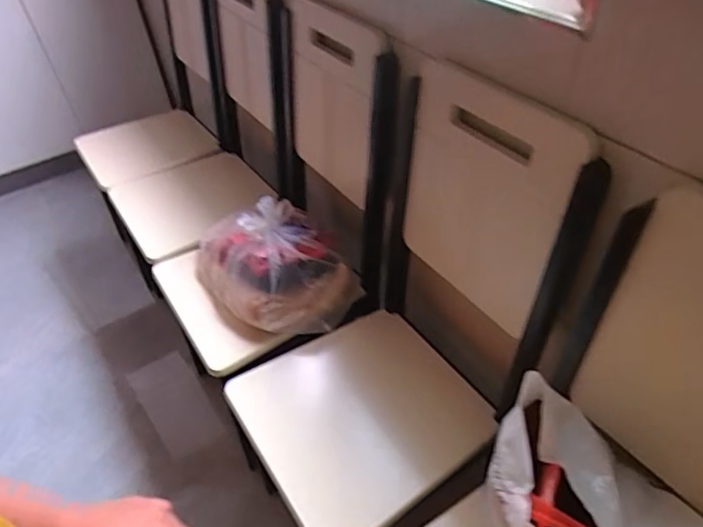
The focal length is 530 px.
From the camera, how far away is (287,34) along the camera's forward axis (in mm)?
1021

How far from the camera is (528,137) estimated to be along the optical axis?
2.218 feet

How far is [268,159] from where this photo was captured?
135.7 cm

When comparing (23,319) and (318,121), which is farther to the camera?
(23,319)

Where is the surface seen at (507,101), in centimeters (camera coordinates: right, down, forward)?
(19.8, -20.7, 67.3)

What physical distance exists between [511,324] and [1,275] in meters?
1.820

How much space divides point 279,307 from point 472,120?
1.619 feet

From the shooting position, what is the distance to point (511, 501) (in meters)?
0.523

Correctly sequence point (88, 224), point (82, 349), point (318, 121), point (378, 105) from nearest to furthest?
point (378, 105)
point (318, 121)
point (82, 349)
point (88, 224)

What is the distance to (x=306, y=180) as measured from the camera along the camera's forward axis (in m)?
1.238

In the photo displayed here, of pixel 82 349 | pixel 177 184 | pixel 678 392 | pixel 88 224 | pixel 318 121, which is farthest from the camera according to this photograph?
pixel 88 224

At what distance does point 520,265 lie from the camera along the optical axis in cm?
90.1

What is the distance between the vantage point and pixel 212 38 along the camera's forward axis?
4.536 feet

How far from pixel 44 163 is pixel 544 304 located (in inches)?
75.97

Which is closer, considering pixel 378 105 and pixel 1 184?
pixel 378 105

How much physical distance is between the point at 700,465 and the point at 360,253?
0.847 m

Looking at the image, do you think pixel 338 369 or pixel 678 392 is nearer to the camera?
pixel 678 392

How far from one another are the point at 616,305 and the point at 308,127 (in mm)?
718

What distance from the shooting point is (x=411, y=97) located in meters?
0.846

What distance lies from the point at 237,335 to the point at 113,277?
103.9 centimetres

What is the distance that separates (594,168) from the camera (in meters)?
0.579

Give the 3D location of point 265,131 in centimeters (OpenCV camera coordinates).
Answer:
(-21.1, -32.4, 129.9)

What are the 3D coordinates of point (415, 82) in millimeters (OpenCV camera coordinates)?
(96, -274, 800)
